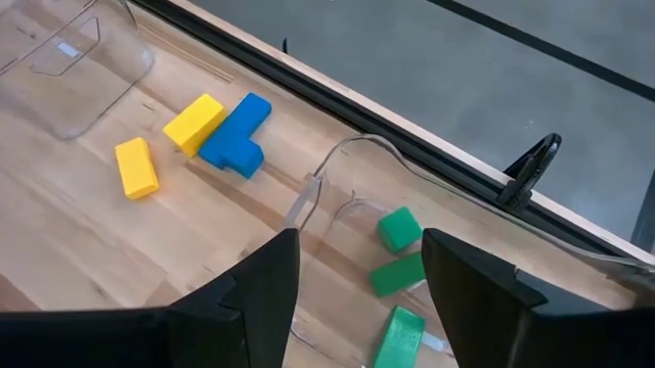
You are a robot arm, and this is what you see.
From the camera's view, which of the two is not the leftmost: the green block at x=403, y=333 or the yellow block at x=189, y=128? The green block
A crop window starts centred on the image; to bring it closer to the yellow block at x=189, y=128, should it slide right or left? Left
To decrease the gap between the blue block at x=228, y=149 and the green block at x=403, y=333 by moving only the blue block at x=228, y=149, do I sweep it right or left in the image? Right
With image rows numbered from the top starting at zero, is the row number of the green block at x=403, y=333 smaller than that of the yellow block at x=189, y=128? No
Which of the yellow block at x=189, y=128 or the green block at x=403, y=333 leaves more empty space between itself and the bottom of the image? The yellow block
